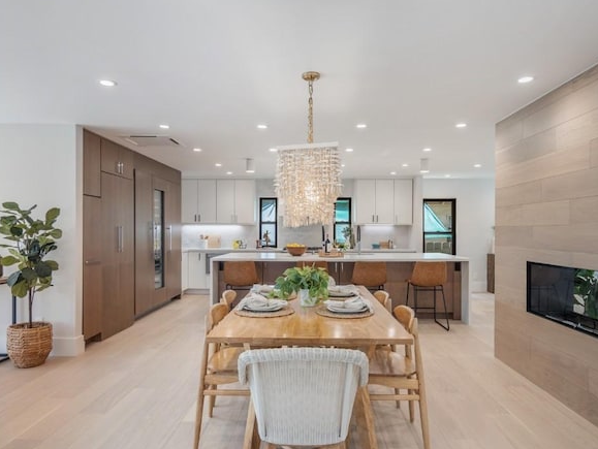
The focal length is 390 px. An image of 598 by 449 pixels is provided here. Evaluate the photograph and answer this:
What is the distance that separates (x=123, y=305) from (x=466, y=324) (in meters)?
4.65

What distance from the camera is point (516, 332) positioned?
3.60 m

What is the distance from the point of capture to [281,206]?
3495mm

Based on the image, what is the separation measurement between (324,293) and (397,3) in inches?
75.1

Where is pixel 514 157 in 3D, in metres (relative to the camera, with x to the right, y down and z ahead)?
(2.01, -0.63, 3.64)

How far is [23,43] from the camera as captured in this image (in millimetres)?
2371

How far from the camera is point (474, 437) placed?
2538 millimetres

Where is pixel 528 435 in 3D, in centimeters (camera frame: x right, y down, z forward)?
(149, 136, 255)

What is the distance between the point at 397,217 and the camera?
800cm

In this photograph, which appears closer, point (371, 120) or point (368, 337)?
point (368, 337)

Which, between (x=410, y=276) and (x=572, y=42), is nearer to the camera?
(x=572, y=42)

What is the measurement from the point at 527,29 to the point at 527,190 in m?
1.67

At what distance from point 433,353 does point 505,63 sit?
9.67 feet

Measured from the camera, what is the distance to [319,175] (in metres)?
3.21

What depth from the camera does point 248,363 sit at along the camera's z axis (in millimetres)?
1666

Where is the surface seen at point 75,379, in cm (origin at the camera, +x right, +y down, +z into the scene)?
(-198, 137, 354)

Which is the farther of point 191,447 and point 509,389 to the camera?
point 509,389

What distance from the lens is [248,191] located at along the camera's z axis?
8.14 meters

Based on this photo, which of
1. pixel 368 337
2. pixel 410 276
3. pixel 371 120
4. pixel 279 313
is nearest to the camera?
pixel 368 337

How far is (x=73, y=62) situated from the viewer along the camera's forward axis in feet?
8.61

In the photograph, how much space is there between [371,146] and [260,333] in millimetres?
3592

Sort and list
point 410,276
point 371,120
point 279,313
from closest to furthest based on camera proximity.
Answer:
1. point 279,313
2. point 371,120
3. point 410,276

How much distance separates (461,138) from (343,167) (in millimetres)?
2419
